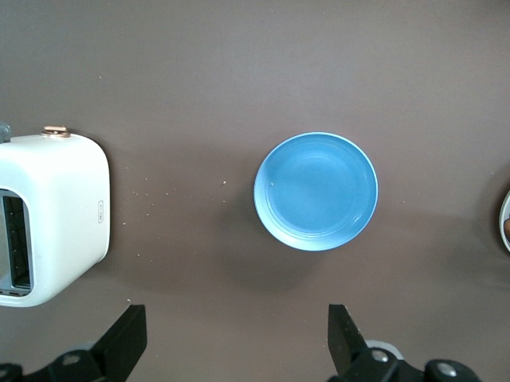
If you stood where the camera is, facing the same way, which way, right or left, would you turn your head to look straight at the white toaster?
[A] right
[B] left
B
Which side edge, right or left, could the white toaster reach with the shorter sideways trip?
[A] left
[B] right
A
